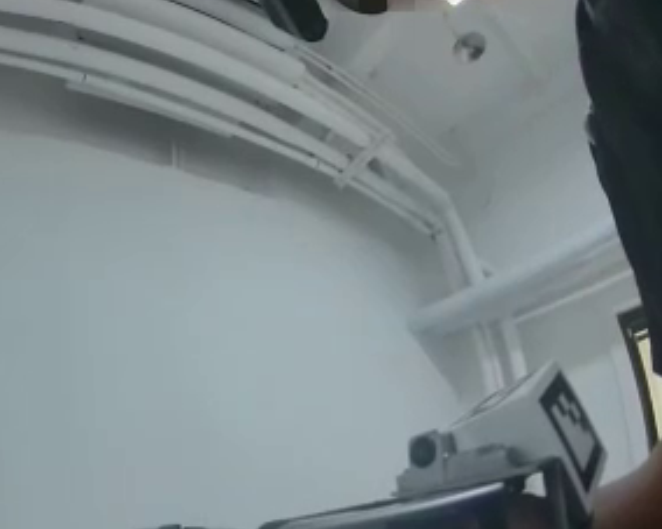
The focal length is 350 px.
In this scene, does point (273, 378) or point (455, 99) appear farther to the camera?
point (455, 99)

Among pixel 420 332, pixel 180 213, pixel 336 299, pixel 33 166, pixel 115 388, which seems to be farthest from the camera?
pixel 420 332

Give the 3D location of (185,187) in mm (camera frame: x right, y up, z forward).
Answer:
(-744, 442, 1808)

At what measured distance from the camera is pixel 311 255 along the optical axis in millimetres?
2267

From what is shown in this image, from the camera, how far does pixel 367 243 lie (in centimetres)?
289.6

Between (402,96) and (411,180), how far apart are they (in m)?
0.700

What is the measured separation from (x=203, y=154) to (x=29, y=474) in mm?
1959

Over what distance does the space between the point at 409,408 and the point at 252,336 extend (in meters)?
1.209

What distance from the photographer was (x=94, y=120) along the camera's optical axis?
1.632m

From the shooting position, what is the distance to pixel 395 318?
2613mm

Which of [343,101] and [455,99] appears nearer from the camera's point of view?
[343,101]

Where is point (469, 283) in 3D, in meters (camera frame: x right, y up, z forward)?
(1.001, -0.108, 2.703)

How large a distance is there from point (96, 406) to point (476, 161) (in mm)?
3670

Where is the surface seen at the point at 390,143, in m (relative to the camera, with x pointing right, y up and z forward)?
(0.417, 0.807, 2.529)

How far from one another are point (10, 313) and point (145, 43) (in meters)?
1.320

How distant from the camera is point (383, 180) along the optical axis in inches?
107.98

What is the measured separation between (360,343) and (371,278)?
636mm

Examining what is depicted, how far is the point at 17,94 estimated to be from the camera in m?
1.367

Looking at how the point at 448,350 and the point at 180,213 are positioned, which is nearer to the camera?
the point at 180,213

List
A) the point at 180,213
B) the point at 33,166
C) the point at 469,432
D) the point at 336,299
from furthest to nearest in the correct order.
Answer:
the point at 336,299 → the point at 180,213 → the point at 33,166 → the point at 469,432

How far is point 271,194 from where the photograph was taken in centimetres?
233.5

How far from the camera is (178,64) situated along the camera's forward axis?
1.626 m

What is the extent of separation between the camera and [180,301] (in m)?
1.383
